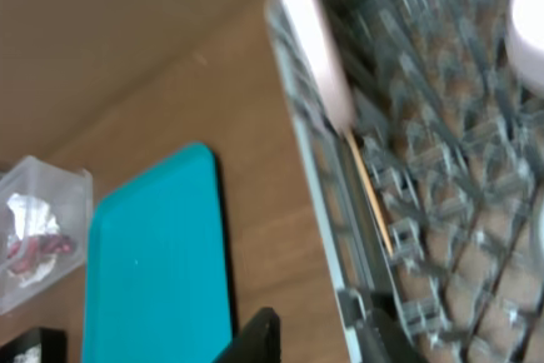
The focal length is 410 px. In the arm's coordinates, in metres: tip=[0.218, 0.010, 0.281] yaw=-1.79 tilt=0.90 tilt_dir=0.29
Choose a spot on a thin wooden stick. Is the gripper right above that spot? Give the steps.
Thin wooden stick: at (368, 184)
Where the gripper would land: (504, 322)
Error right in the image ≈ -0.110 m
Error up in the image ≈ 0.129 m
Image right, in the arm's axes = (cos(yaw), sin(yaw)) = (cos(-1.79), sin(-1.79)) = (-0.217, -0.976)
Image up, in the arm's axes = (-sin(yaw), cos(yaw)) = (0.976, -0.217)
Move = error right × image right + error up × image up = -0.110 × (-0.217, -0.976) + 0.129 × (0.976, -0.217) = (0.150, 0.079) m
New position = tip + move = (0.218, 0.010) + (0.150, 0.079) = (0.368, 0.089) m
Length of the move = √(0.150² + 0.079²) = 0.170 m
Lined up (within 0.02 m)? 0.170 ≥ 0.02, so no
